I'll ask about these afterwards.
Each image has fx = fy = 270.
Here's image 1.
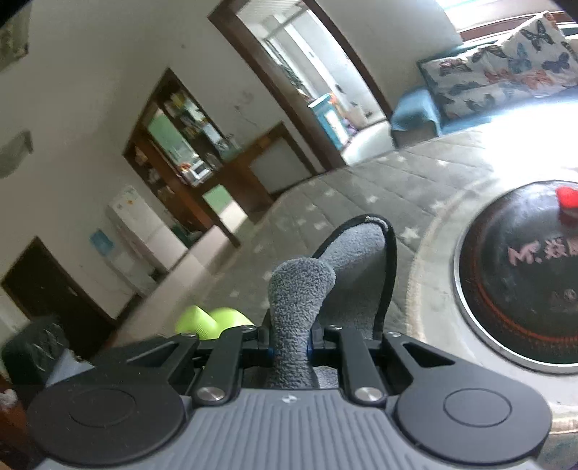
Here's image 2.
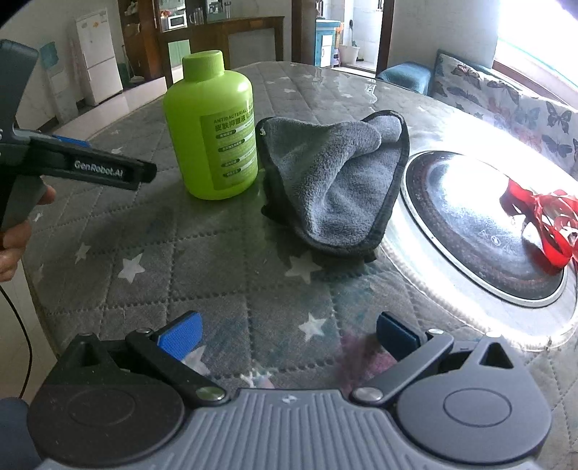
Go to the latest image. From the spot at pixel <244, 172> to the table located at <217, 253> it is 0.2 feet.
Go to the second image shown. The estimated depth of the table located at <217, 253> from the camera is 0.6 feet.
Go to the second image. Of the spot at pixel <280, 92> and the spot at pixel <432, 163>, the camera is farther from the spot at pixel <280, 92>.
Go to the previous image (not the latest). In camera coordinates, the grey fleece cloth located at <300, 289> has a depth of 0.4 feet.
